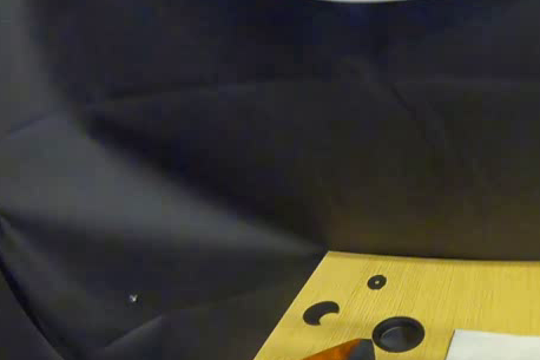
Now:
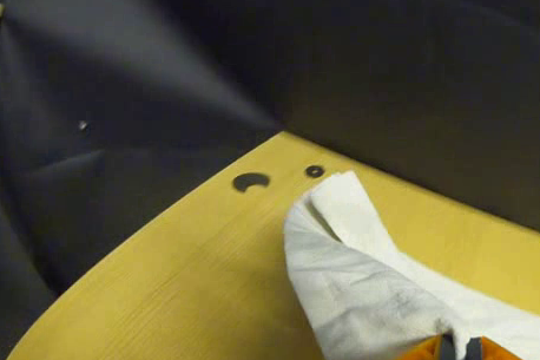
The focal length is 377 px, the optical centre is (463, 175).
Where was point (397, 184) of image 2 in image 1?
[461, 267]
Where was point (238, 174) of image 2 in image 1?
[306, 307]
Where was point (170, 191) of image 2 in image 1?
[242, 335]
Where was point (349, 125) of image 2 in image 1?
[394, 226]
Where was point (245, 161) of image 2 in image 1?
[307, 292]
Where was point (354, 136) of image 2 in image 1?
[400, 236]
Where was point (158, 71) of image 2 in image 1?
[178, 229]
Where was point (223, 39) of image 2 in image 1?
[229, 182]
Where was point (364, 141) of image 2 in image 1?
[412, 237]
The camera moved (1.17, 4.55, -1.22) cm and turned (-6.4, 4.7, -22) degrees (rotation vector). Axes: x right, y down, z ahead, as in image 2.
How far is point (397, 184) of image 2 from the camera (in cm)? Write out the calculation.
Match in image 1: (461, 267)
Lens distortion: too large to triangulate
Depth ≈ 48.2 cm
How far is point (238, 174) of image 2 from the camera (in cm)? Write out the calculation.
Match in image 1: (306, 307)
Lens distortion: too large to triangulate
Depth ≈ 39.8 cm
